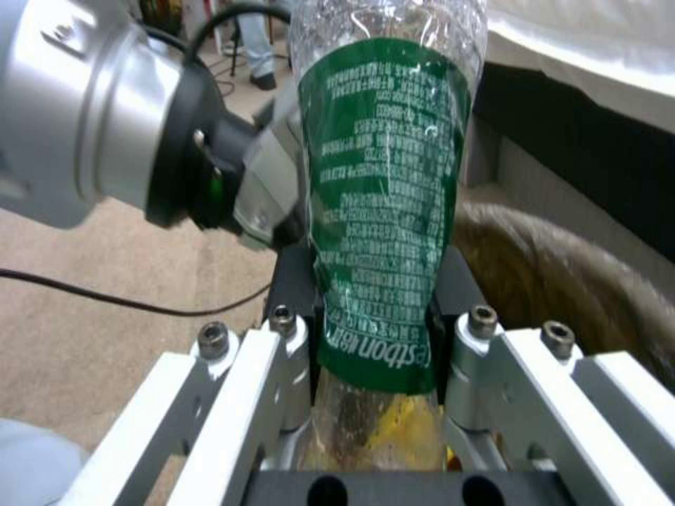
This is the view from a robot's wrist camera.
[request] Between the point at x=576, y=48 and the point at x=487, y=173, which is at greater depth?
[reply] The farther one is the point at x=487, y=173.
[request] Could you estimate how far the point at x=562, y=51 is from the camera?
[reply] The point at x=562, y=51 sits about 43.5 centimetres away.
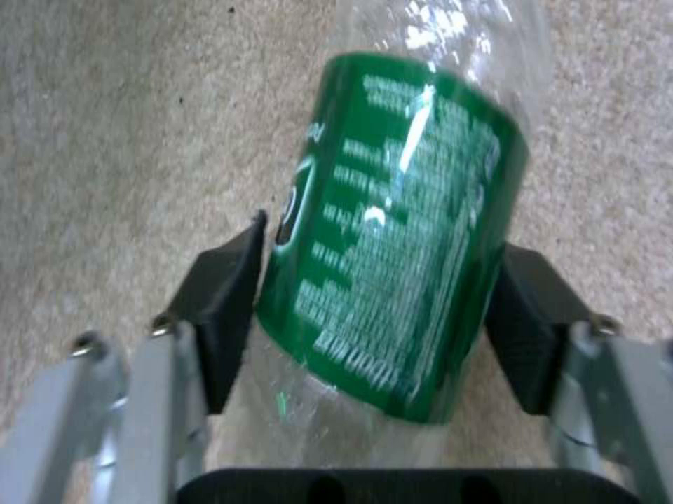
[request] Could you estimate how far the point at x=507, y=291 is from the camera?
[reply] The point at x=507, y=291 sits about 9.2 centimetres away.
